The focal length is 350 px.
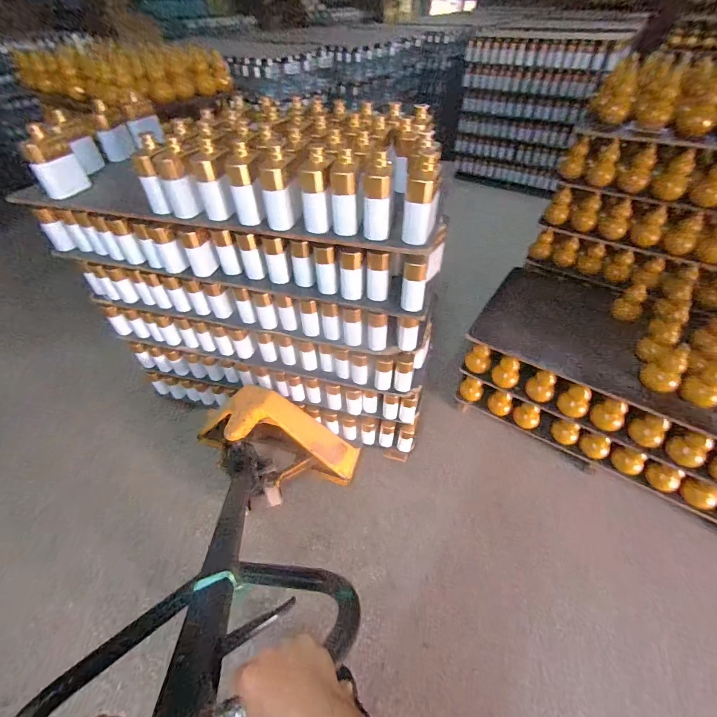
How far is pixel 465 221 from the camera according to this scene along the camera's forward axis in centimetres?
177.7

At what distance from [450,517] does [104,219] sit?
4.673 feet

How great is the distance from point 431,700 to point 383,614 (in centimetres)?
23.2

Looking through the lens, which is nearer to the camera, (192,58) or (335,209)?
(335,209)

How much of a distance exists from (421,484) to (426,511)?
11.8 centimetres

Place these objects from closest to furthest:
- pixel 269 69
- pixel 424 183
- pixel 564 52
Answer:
pixel 424 183, pixel 564 52, pixel 269 69

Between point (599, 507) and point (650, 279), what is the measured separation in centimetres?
91.1

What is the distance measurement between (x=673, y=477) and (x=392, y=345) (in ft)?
3.60

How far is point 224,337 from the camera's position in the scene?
1.18 metres

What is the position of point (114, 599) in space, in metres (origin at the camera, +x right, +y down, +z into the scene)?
(-0.815, 0.805, 1.189)

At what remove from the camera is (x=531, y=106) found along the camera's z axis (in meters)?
1.37

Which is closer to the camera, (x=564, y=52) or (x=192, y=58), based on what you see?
(x=564, y=52)

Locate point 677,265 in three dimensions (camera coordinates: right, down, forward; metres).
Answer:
(1.240, -0.363, 1.354)

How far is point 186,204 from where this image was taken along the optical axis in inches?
33.41

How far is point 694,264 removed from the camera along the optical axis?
136.9cm

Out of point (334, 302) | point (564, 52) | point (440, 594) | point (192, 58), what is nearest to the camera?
point (334, 302)

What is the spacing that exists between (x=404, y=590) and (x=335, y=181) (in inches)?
47.97

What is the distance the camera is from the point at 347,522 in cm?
127.3

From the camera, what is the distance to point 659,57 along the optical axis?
1.25 meters

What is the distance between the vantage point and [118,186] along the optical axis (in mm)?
1150

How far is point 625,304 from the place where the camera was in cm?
128.3

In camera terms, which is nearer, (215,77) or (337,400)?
(337,400)

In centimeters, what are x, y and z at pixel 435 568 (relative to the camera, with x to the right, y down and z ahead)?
(26.1, 70.6, 118.7)
